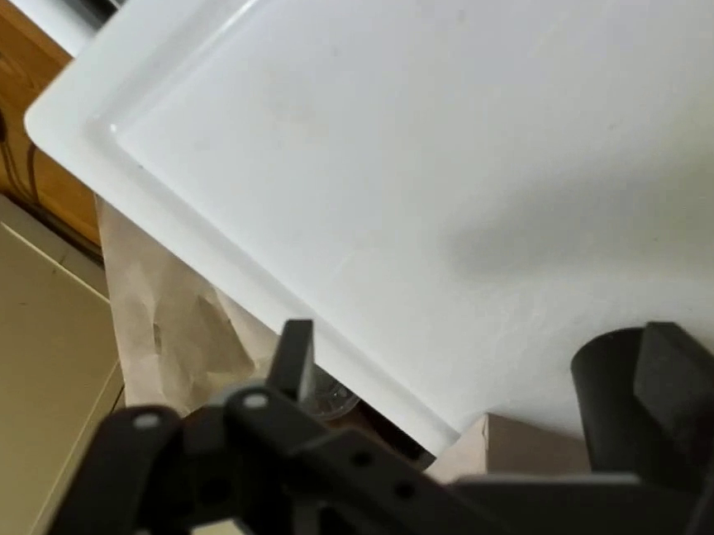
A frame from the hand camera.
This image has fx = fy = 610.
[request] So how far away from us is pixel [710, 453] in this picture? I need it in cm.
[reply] 12.9 centimeters
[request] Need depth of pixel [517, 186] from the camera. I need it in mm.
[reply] 174 millimeters
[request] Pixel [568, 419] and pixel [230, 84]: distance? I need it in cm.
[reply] 18.6 centimeters
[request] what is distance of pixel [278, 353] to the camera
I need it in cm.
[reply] 13.6 centimeters
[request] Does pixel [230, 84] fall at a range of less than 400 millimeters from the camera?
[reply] Yes
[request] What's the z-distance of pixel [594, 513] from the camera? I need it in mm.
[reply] 88 millimeters
